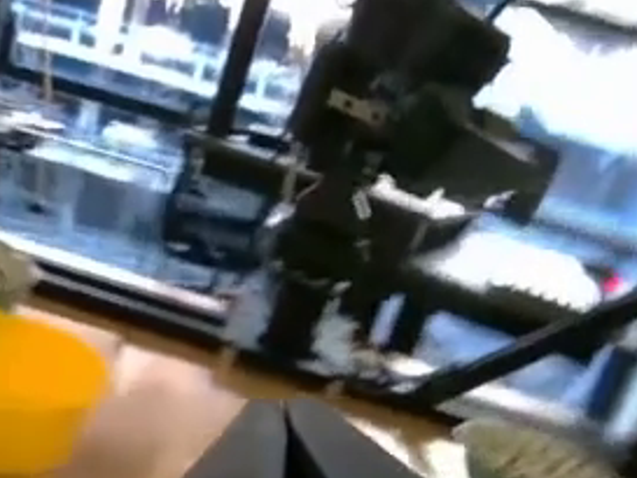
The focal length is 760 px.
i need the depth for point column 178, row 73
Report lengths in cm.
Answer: 314.3 cm
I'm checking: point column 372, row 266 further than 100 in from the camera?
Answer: No
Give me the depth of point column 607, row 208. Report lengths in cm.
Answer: 325.0 cm
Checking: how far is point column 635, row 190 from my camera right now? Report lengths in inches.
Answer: 127.5 in
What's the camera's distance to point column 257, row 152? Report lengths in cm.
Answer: 122.6 cm
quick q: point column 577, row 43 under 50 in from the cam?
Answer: No
